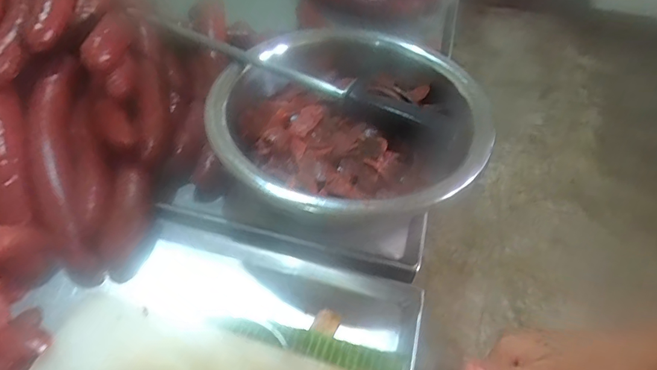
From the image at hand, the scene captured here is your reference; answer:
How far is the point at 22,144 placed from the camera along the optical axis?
475mm

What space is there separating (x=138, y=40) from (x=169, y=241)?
27.3 cm

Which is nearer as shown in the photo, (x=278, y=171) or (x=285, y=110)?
(x=278, y=171)

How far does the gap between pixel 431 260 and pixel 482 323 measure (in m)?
0.258

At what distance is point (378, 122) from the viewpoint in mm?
461

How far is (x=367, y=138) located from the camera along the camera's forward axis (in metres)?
0.450

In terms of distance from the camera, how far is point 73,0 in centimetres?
55.6

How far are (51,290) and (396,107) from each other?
0.382 meters

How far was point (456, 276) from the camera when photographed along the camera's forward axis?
149.4 centimetres

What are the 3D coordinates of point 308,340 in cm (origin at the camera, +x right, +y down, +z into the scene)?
(-1.8, 14.1, 40.8)

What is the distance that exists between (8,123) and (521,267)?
157.0cm

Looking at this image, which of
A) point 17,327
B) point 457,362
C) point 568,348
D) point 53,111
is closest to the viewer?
point 568,348

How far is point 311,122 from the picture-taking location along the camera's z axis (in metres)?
0.461

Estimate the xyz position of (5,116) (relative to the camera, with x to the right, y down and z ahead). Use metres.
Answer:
(-0.346, -0.073, 0.483)

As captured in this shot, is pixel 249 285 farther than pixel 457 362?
No

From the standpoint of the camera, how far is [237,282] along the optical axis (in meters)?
0.475

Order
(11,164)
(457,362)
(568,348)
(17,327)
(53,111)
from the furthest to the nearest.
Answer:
1. (457,362)
2. (53,111)
3. (11,164)
4. (17,327)
5. (568,348)

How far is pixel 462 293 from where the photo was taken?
4.743 ft

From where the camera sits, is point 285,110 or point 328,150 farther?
point 285,110

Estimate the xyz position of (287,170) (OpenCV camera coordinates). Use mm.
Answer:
(-39, -14, 429)

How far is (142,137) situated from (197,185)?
0.076 metres

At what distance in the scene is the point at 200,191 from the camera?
49.9 centimetres

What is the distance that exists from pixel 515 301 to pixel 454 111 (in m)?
1.127
